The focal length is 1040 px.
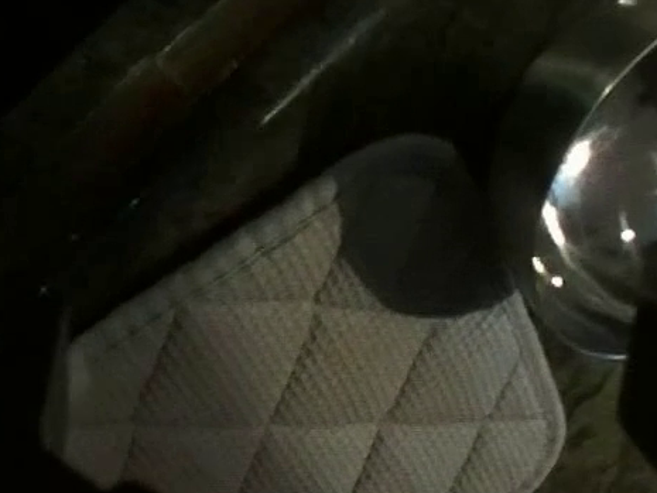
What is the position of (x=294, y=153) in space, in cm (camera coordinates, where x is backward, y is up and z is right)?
(-31.7, 2.8, -1.1)

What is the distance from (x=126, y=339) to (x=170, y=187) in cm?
4.8

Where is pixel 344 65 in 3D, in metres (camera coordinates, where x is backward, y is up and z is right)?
(-0.314, 0.054, 0.004)

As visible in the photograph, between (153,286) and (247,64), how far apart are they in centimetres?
7.5

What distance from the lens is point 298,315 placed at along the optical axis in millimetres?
338

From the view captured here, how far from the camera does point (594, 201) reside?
1.138 feet

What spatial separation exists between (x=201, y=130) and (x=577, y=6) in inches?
4.92

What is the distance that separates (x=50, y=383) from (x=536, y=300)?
21.2 centimetres

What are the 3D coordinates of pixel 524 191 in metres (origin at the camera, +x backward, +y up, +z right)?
(-0.309, 0.016, 0.054)

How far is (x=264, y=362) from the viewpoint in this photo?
342mm

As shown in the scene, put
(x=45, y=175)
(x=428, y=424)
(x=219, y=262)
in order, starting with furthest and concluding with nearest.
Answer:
1. (x=45, y=175)
2. (x=428, y=424)
3. (x=219, y=262)

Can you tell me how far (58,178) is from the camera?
466 millimetres

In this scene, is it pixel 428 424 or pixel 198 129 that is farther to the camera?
pixel 428 424

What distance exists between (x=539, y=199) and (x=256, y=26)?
199 millimetres

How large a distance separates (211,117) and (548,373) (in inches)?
7.33

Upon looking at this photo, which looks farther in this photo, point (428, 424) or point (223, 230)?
point (428, 424)

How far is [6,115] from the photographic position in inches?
17.44

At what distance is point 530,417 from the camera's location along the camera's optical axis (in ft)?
1.417

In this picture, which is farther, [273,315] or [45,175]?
[45,175]

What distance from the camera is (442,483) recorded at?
424 millimetres

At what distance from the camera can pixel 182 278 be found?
0.310m

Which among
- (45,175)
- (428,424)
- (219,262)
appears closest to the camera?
(219,262)

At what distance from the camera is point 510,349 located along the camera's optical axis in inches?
15.89
